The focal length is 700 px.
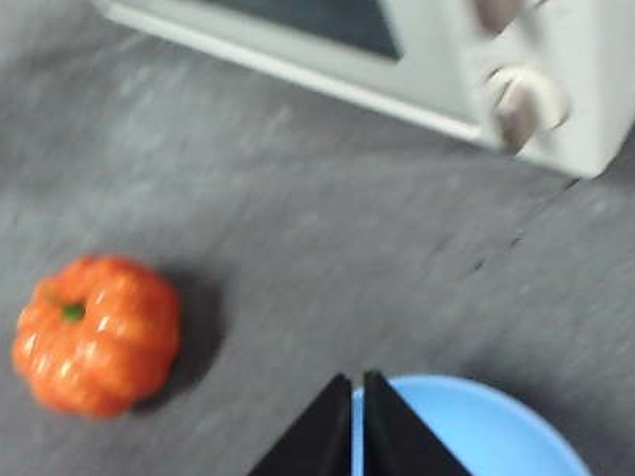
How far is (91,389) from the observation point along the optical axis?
34.5 cm

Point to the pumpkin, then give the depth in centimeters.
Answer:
(95,334), 34.7 centimeters

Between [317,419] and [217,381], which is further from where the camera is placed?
[217,381]

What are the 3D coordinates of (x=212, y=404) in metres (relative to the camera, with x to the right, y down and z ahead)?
(-0.053, 0.086, 0.366)

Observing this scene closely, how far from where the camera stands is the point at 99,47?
0.530 m

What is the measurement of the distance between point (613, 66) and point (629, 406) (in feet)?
0.475

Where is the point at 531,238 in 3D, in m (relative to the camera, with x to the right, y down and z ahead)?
(0.108, 0.000, 0.350)

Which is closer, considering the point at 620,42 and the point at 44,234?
the point at 620,42

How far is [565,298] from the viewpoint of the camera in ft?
1.084

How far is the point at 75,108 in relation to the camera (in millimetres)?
507

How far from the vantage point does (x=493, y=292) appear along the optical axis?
0.344 meters

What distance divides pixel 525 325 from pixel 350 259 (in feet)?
0.323

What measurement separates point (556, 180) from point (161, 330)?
0.709ft

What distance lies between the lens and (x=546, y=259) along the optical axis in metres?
0.342

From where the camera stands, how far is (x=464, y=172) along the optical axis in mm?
380

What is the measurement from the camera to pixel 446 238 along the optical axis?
36.5 cm

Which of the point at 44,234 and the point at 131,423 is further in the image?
the point at 44,234

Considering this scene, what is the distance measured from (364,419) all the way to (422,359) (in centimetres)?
22.6
